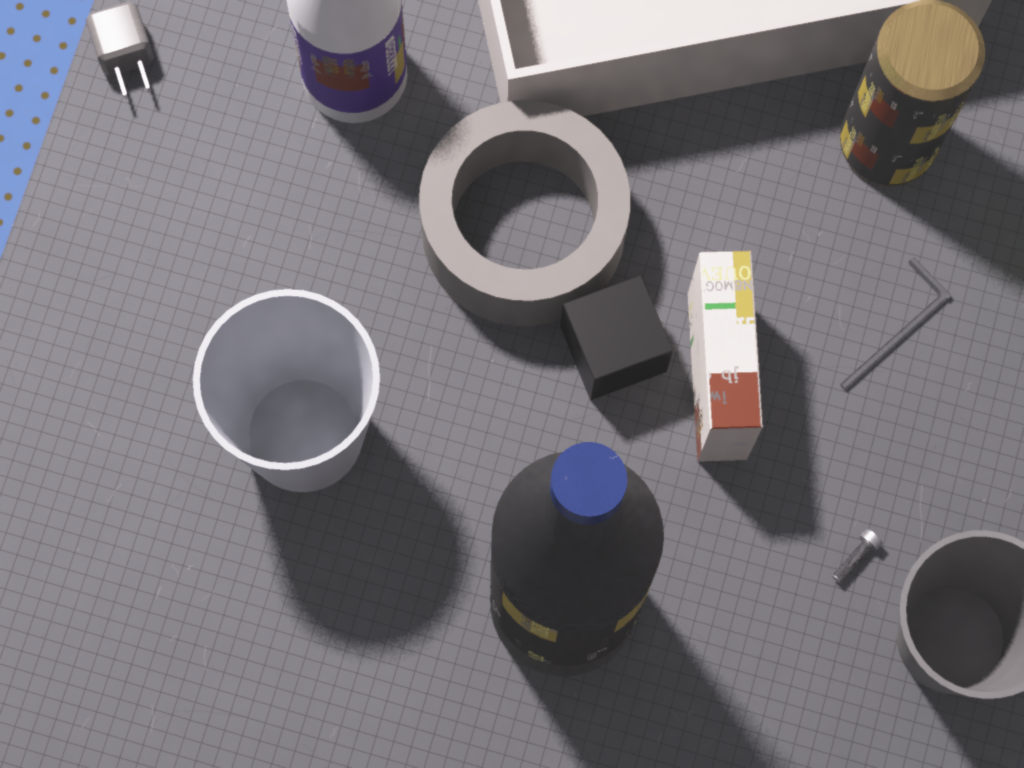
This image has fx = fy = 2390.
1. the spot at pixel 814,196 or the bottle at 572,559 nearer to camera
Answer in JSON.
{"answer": "bottle at 572,559"}
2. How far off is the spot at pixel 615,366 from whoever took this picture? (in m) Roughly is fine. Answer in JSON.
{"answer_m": 1.2}
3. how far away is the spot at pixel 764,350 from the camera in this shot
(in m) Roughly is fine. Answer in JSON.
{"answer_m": 1.3}
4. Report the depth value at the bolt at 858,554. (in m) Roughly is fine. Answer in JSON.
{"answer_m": 1.2}
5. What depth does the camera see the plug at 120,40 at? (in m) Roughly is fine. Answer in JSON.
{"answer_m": 1.3}
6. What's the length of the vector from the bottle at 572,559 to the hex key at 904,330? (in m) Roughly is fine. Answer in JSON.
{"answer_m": 0.3}
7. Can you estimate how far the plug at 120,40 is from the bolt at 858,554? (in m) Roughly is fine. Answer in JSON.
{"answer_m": 0.5}
